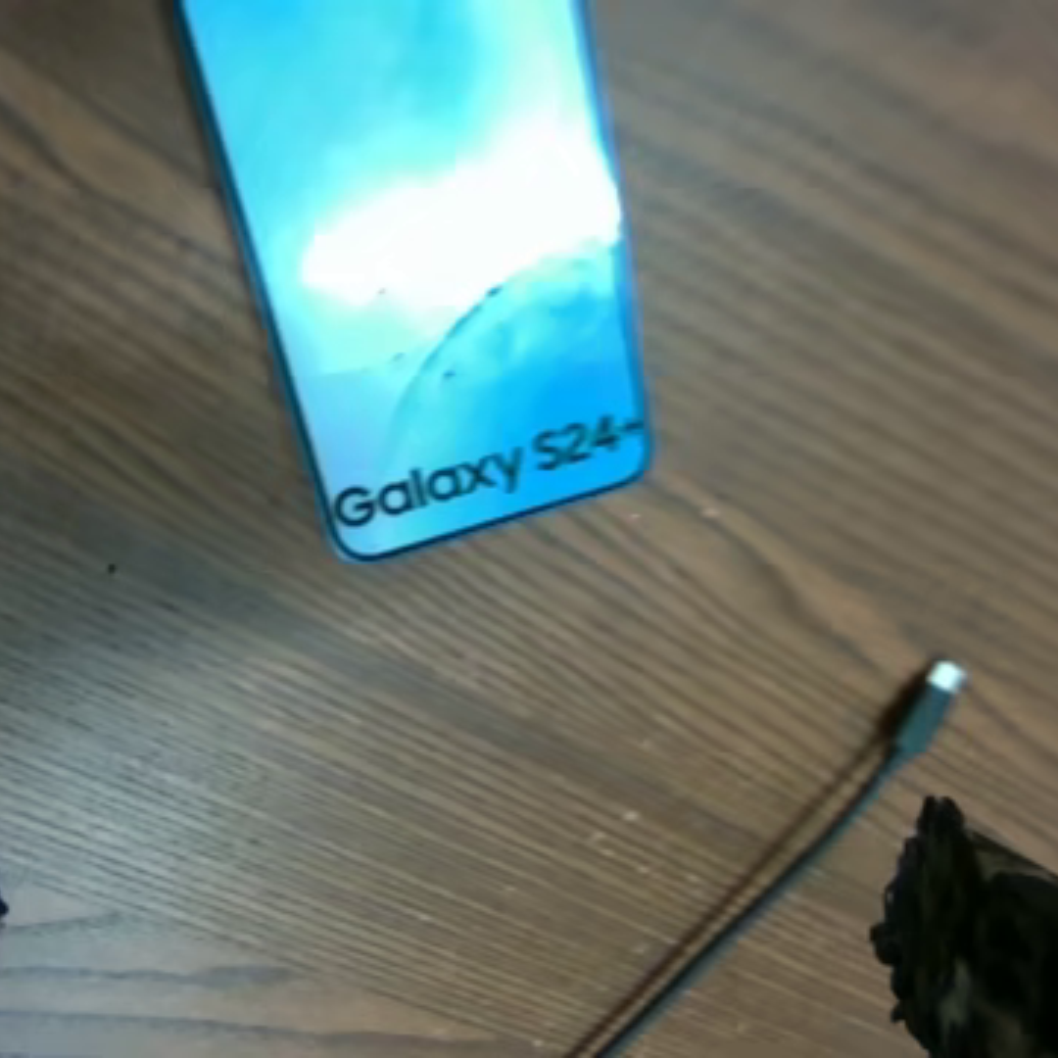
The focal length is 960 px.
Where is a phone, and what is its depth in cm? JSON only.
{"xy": [407, 116], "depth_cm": 18.0}
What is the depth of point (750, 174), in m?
0.210
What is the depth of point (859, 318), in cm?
22.8
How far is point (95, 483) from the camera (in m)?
0.199
